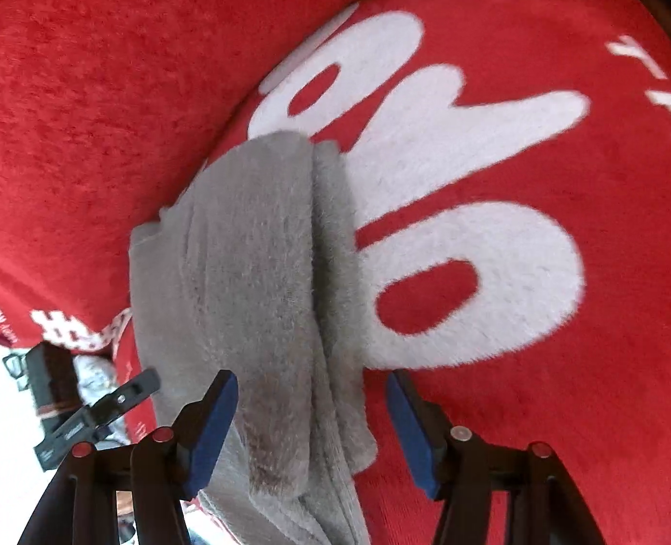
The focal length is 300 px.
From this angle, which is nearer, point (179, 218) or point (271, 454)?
point (271, 454)

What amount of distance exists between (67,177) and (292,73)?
182 millimetres

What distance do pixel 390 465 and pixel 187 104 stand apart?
9.37 inches

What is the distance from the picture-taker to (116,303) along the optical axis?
0.44 meters

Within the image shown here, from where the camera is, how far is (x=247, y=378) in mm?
121

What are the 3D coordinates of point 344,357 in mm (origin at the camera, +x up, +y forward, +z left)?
(-36, 124, -4)

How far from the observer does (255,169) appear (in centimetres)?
12.8

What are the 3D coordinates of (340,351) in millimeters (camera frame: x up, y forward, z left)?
(-34, 124, -2)

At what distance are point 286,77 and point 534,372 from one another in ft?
0.71

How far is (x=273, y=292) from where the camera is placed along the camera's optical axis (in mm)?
118

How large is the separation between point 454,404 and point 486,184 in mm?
83

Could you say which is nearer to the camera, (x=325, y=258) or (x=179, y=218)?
(x=325, y=258)

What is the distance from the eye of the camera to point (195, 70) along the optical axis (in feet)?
0.43

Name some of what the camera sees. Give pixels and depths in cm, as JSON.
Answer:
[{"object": "garment", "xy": [260, 284], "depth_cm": 12.2}, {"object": "red cover", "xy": [536, 381], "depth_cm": 8.1}]

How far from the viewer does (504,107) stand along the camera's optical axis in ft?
0.29

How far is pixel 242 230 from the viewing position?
0.424 feet

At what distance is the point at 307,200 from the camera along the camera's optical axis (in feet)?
0.39

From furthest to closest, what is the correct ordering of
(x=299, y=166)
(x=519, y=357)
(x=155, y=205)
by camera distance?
(x=155, y=205) > (x=299, y=166) > (x=519, y=357)
